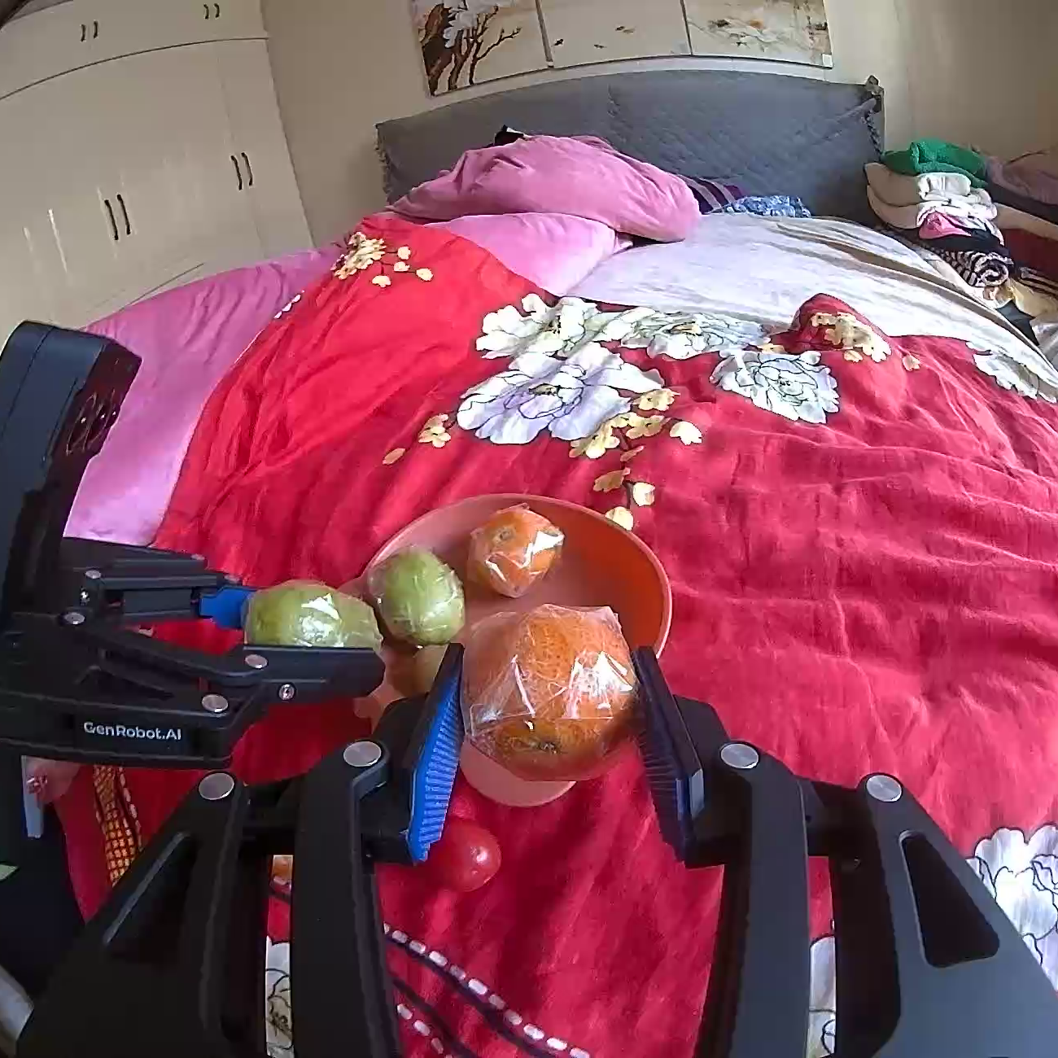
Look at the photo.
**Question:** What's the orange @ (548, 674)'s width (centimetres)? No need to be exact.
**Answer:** 3 cm

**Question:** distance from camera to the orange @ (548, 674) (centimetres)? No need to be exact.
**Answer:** 9 cm

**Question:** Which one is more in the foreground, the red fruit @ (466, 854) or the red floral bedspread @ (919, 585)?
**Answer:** the red fruit

